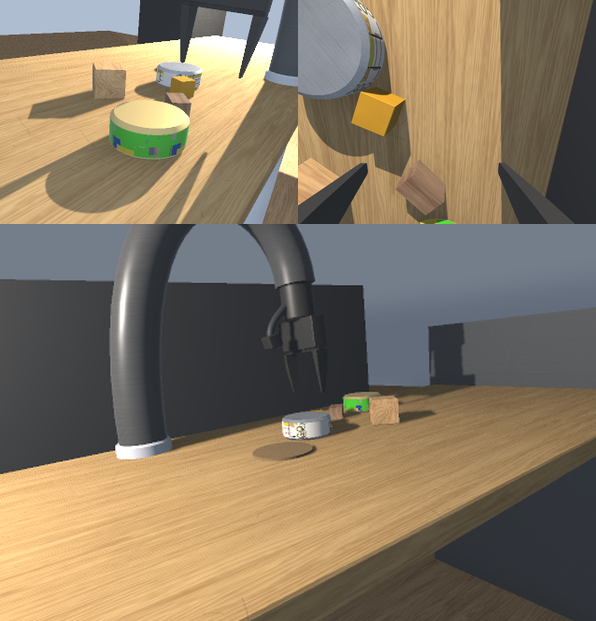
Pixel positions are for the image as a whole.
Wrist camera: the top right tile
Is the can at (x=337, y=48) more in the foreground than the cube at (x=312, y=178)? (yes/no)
Yes.

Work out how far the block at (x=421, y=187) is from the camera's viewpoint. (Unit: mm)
Around 154 mm.

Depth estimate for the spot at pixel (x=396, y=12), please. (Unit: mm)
Around 137 mm.

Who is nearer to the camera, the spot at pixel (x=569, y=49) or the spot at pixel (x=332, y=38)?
The spot at pixel (x=332, y=38).

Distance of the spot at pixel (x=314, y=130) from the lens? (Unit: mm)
Around 169 mm.

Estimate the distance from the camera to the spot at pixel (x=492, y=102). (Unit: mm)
Around 156 mm.

